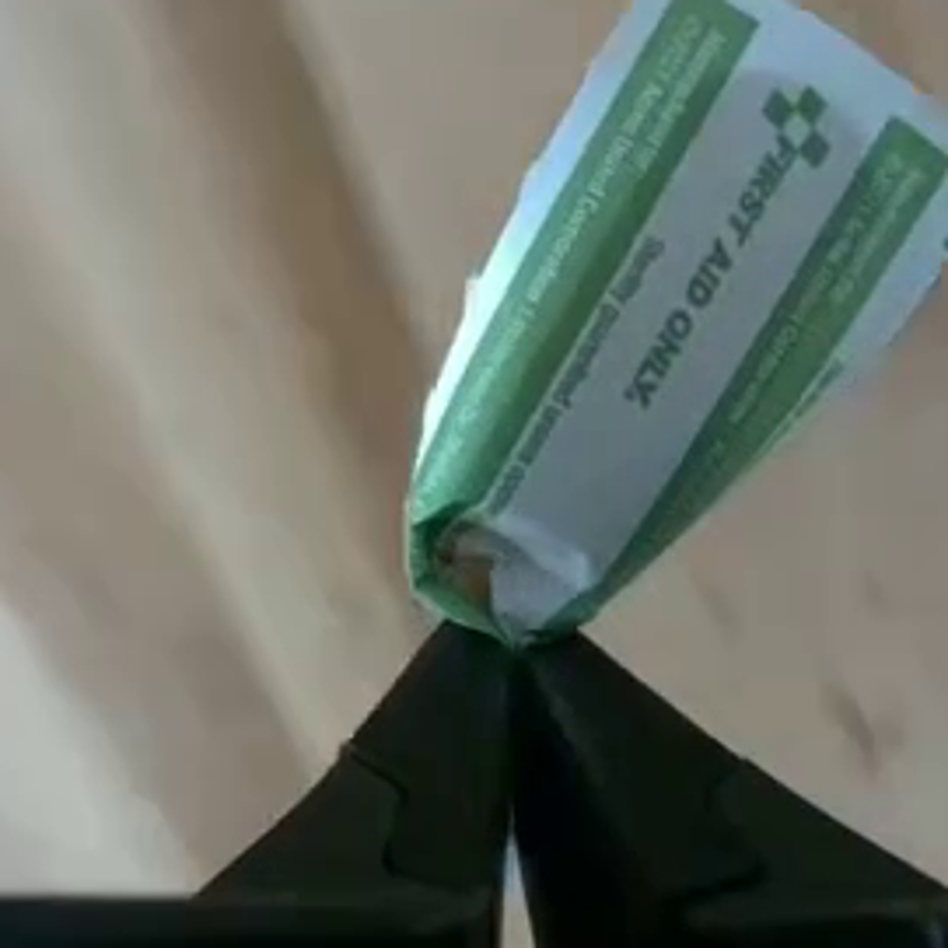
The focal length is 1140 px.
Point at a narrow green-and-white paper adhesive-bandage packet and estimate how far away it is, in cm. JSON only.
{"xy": [753, 194], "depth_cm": 8.0}
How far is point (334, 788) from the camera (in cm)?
7.0
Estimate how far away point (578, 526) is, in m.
0.089
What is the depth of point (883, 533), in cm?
12.7
